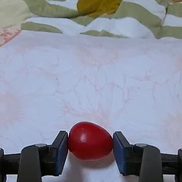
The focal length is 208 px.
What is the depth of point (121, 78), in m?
0.23
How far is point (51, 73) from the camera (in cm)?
24.0
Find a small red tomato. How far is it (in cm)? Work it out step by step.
Location: (90, 140)
Opposite edges: (90, 122), (90, 160)
Apparent size = 160 - 122 = 38 px
Physical size ≈ 2.7 cm
Depth = focal length * physical size / apparent size = 208 * 2.7 / 38 = 14.8 cm
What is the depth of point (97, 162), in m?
0.17
